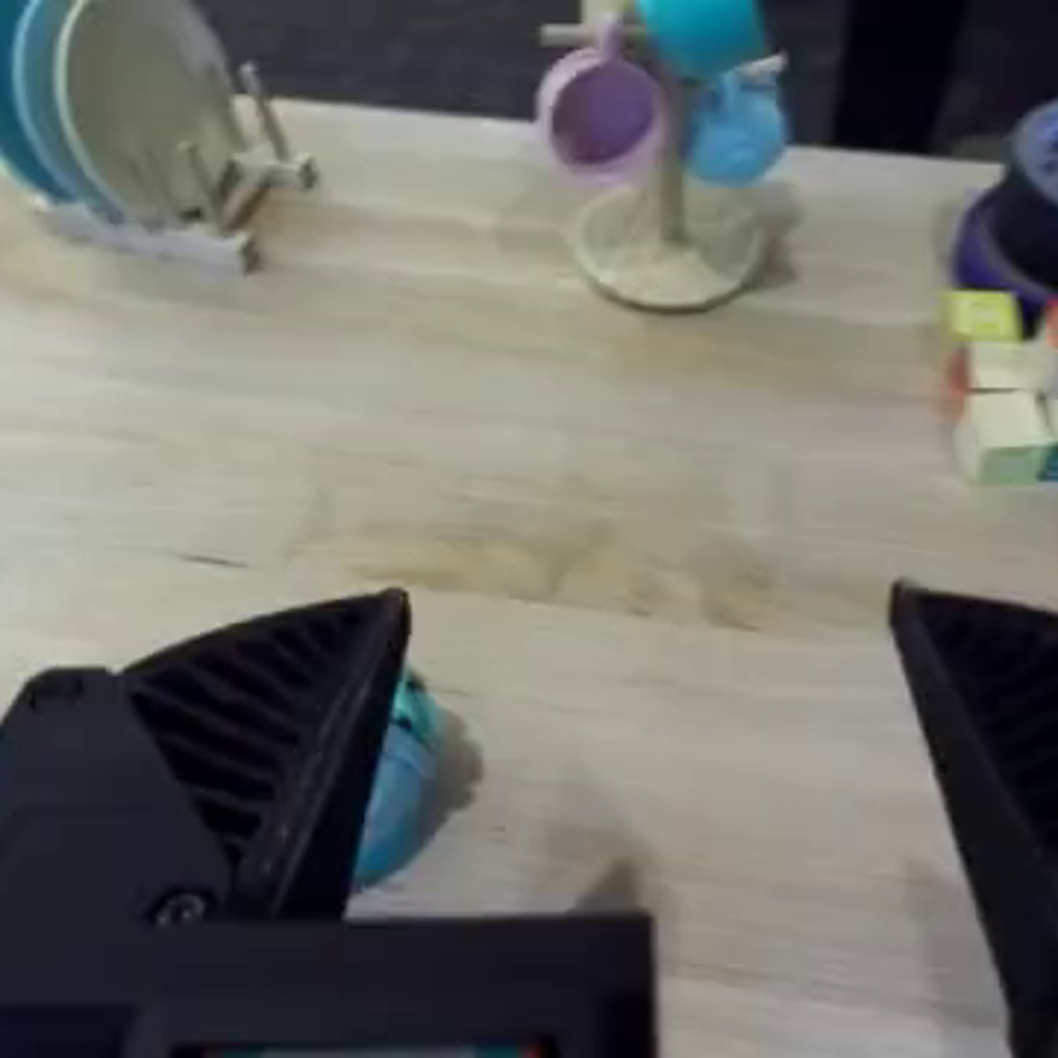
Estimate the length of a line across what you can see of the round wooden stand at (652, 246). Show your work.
Physical size ≈ 10.0 cm
Endpoints: (574, 246), (765, 246)
Apparent size = 765 - 574 = 191 px
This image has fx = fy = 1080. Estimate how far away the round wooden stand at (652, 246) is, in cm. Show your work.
Distance = focal length · physical size / apparent size = 1080 · 10.0 / 191 = 56.5 cm
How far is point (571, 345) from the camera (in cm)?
53.6
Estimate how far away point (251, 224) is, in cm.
58.8
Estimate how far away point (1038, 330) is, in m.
0.523
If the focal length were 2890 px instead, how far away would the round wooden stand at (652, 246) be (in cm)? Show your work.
Distance = focal length · physical size / apparent size = 2890 · 10.0 / 191 = 151.3 cm
